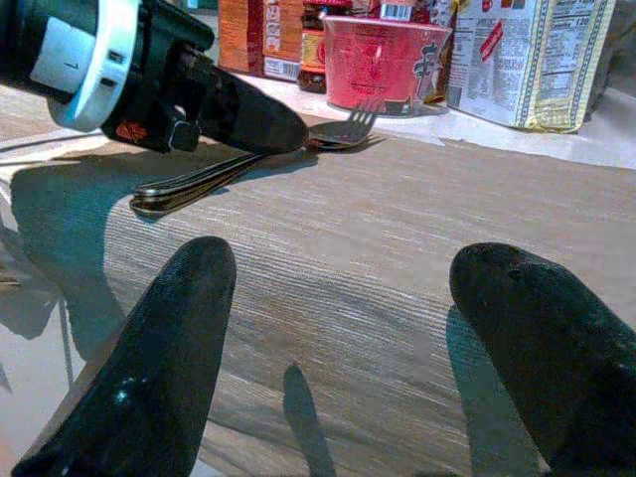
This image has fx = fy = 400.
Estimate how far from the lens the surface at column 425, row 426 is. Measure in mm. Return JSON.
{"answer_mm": 140}
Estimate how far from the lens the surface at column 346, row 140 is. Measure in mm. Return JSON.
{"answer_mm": 278}
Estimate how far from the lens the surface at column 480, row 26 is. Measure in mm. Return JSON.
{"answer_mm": 411}
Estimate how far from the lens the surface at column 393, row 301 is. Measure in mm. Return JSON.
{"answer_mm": 131}
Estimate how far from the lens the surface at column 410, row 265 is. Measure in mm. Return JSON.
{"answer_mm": 145}
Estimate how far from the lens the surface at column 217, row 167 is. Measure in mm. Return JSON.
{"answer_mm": 203}
